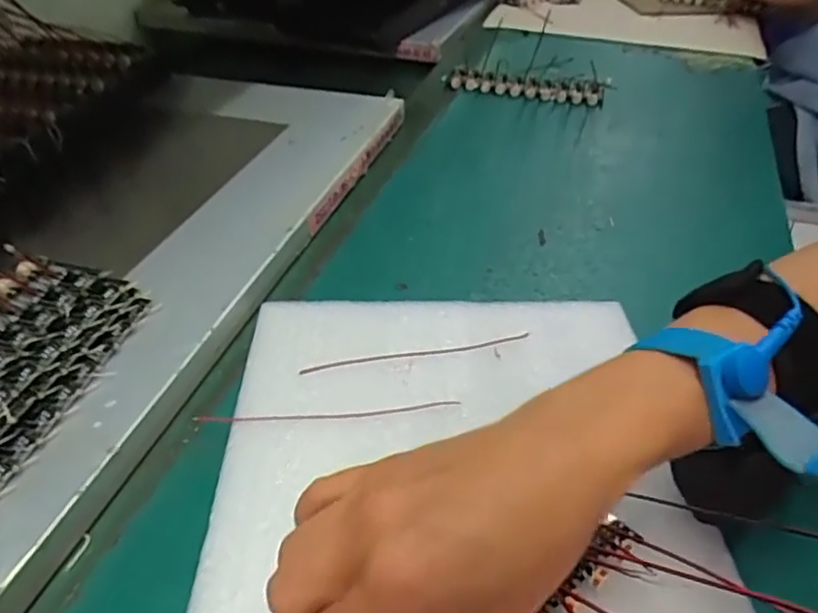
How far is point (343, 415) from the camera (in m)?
0.312
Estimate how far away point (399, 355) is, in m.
0.345
